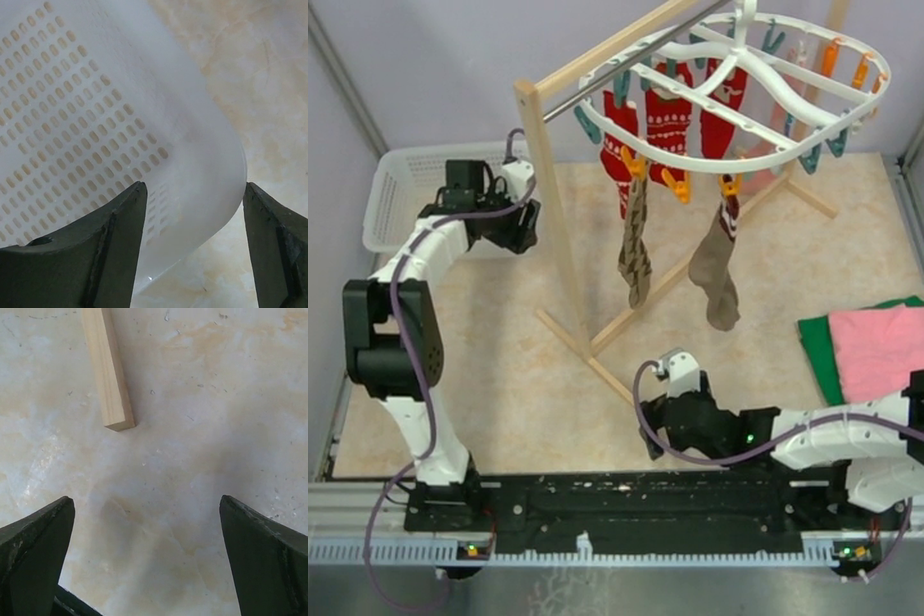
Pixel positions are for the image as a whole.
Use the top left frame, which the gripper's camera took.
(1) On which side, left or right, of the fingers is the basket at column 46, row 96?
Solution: left
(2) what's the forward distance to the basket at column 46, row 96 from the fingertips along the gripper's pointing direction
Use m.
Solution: 0.11
